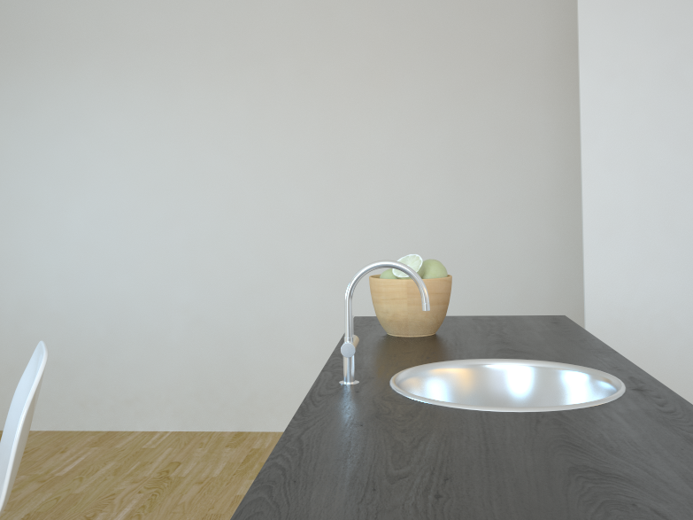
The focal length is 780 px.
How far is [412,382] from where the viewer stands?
1.49 meters

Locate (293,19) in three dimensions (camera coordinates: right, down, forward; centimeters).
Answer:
(-31, -140, 448)

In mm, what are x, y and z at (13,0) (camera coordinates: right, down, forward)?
(-1998, -1554, 4622)

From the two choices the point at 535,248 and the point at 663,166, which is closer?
the point at 663,166

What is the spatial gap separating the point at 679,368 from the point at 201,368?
8.74 ft

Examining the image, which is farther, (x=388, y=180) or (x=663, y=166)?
(x=388, y=180)

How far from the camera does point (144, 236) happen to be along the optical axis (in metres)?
4.63

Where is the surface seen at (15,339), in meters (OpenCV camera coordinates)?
(-1.96, 0.46, 4.74)

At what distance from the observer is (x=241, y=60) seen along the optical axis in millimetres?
4518

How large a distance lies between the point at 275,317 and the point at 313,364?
0.35 meters

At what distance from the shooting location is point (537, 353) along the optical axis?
1649mm

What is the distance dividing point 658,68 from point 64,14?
3397mm

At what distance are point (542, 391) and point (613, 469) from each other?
618 millimetres

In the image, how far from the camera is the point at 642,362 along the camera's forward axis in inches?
121

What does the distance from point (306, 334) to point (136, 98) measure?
171cm

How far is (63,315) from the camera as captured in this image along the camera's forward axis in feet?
15.4

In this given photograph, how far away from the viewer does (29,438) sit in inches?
181

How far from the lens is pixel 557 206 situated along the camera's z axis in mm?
4405

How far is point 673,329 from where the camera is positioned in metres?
3.07

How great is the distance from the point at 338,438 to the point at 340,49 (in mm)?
3692

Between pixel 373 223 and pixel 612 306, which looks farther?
pixel 373 223
